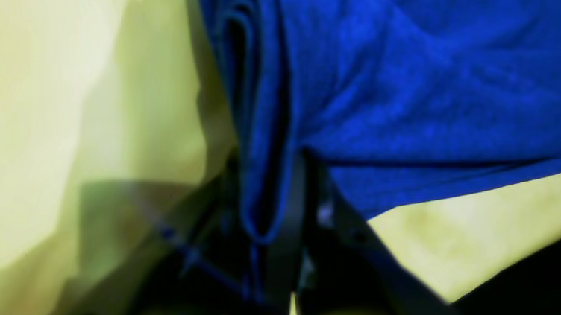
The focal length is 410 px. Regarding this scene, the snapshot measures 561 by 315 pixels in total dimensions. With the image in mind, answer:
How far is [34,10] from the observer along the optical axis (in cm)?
10.7

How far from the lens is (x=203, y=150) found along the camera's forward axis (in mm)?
140

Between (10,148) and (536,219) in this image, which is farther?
(536,219)

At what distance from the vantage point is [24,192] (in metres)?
0.11

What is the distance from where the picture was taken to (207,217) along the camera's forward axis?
9.3 centimetres

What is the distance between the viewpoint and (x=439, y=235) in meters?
0.24

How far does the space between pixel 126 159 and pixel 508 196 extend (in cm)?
26.3

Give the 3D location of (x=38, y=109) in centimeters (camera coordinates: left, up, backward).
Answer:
(6.5, 1.3, -10.9)

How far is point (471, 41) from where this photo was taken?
0.21 metres

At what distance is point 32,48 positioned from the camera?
0.352ft

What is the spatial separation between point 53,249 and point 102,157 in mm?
30

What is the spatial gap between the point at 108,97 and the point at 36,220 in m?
0.04

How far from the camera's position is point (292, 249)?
9.5 cm

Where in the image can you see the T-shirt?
[421, 55]

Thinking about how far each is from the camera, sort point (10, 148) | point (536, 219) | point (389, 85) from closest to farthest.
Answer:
point (10, 148) → point (389, 85) → point (536, 219)

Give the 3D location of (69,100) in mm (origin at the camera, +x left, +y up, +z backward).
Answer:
(59, 16, -113)

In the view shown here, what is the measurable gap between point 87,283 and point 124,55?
0.07m

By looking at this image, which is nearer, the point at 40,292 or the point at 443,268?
the point at 40,292
